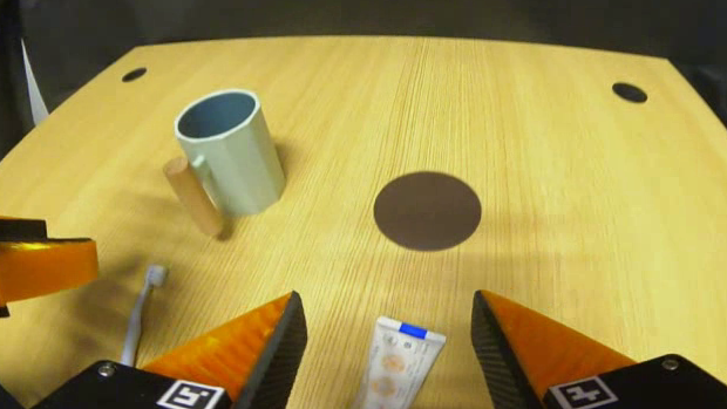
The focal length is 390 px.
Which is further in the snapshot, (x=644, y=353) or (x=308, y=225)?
(x=308, y=225)

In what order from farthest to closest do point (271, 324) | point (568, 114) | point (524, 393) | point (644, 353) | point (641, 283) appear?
point (568, 114) > point (641, 283) > point (644, 353) > point (271, 324) > point (524, 393)

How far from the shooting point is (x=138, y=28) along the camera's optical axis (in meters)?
0.580

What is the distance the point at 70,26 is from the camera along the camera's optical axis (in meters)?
0.516

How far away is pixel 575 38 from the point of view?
48.6 centimetres

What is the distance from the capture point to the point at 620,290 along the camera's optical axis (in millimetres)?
239

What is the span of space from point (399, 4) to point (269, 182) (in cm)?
40.7

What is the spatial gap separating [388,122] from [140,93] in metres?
0.444

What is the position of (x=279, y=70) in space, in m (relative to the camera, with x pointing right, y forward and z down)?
(-0.131, 0.527, -0.226)

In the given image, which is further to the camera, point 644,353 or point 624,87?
point 624,87

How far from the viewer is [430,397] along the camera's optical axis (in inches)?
8.40

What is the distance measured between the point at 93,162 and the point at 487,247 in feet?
1.630

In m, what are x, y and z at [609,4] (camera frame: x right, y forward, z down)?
(0.384, 0.409, -0.332)

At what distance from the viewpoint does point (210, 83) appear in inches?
20.48

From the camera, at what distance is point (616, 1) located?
1.314ft

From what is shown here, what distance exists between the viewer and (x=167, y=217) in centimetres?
34.3

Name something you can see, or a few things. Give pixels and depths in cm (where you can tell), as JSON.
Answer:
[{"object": "toothbrush", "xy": [142, 312], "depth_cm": 26.9}, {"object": "coaster", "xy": [427, 210], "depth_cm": 31.9}, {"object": "white toothpaste tube", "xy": [375, 406]}, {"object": "cup", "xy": [230, 151], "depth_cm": 26.8}]

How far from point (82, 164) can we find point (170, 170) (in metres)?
0.320
